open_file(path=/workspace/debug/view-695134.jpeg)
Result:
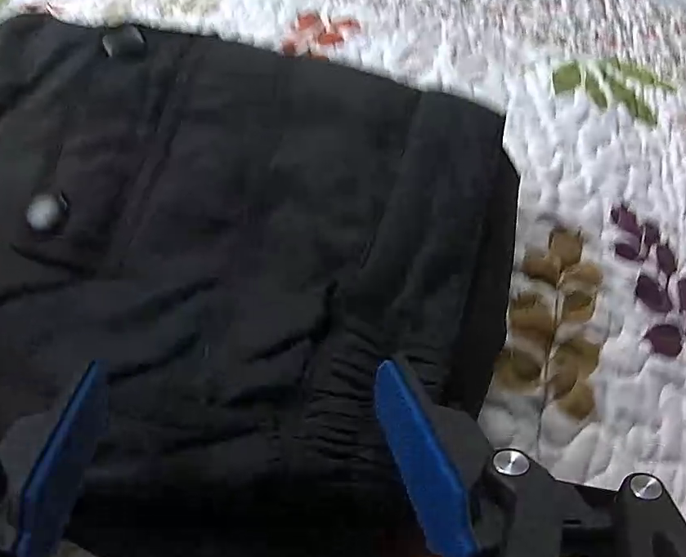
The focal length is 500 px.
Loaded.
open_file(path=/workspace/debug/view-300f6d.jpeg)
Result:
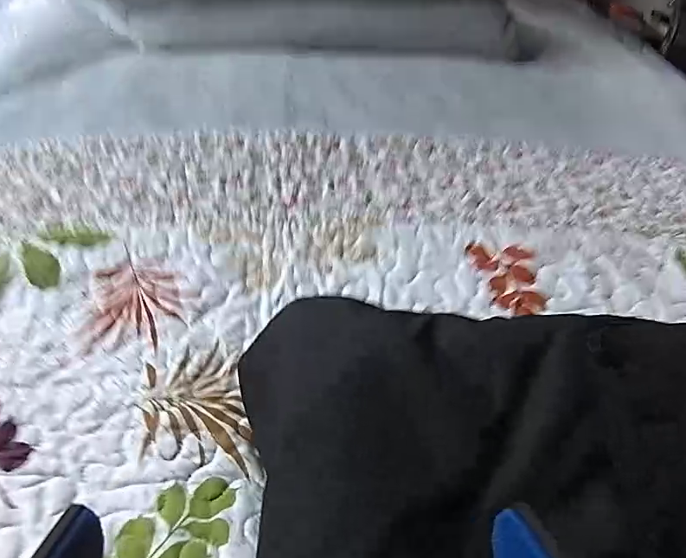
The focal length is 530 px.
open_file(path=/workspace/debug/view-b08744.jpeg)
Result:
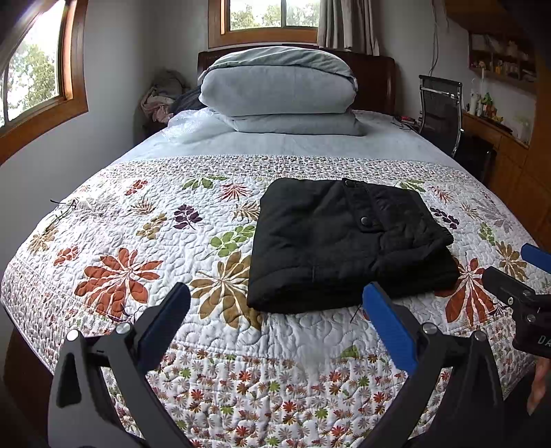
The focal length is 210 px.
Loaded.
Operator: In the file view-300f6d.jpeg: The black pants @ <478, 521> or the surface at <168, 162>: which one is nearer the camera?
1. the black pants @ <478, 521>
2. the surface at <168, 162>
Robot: 1
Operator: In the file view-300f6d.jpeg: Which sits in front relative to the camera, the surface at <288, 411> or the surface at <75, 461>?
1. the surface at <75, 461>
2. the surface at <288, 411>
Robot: 2
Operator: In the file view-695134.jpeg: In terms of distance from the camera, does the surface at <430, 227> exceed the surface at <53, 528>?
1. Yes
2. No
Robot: 1
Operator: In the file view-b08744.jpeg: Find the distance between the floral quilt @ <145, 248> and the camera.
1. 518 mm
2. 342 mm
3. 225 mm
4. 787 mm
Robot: 2
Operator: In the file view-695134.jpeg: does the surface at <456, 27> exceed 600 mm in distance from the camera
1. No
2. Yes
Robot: 1
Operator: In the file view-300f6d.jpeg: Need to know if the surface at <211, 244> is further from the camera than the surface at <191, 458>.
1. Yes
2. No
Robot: 1
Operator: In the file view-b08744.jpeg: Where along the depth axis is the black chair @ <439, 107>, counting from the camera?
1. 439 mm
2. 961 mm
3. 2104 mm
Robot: 2
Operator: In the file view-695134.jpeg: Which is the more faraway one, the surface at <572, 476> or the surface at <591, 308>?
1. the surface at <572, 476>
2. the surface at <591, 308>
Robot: 2
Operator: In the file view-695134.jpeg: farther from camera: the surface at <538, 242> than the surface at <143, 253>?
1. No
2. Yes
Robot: 2
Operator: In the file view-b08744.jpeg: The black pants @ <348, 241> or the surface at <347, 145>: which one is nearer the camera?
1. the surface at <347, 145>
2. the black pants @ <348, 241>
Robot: 2
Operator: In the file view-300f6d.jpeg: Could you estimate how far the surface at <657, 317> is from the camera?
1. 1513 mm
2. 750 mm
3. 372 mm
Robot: 3
